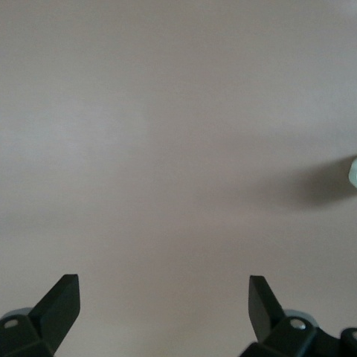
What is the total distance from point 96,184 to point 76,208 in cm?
5.9

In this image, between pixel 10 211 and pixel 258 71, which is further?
pixel 10 211

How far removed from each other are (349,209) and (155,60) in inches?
17.46

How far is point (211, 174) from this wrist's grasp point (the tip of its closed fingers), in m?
0.372

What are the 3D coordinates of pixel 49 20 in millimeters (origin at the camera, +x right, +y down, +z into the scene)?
(-218, -267, 488)

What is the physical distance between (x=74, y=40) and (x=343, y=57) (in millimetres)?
461

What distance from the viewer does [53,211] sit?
1.767 ft

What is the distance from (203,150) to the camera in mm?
516

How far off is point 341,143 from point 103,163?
429 millimetres

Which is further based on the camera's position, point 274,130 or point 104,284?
point 104,284

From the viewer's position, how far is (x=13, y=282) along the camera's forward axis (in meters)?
0.562

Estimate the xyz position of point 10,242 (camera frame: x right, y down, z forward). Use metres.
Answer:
(-0.321, 0.123, 0.550)

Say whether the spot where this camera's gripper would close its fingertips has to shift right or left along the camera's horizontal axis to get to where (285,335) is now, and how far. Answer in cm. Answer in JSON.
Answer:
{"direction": "right", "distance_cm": 4.5}

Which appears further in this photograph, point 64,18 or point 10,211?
point 10,211

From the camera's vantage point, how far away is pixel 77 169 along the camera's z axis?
1.726 ft

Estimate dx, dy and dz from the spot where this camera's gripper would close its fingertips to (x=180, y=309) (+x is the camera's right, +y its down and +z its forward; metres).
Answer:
(0.013, 0.193, 0.400)

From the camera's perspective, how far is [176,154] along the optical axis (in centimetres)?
51.8

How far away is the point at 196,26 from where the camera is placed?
48.5 cm

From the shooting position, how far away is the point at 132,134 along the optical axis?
51.4 cm

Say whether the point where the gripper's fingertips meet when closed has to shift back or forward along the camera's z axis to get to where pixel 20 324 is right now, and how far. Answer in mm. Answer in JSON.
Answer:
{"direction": "back", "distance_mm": 60}

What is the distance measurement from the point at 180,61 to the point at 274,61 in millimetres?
159

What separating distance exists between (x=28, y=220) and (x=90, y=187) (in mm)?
138

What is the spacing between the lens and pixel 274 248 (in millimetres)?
541

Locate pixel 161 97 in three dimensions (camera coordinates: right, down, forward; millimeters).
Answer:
(-29, -141, 504)

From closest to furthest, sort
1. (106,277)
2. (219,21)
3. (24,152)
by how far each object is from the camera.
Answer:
(219,21) → (24,152) → (106,277)

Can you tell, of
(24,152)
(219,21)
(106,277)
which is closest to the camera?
(219,21)

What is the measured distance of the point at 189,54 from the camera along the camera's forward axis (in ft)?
1.615
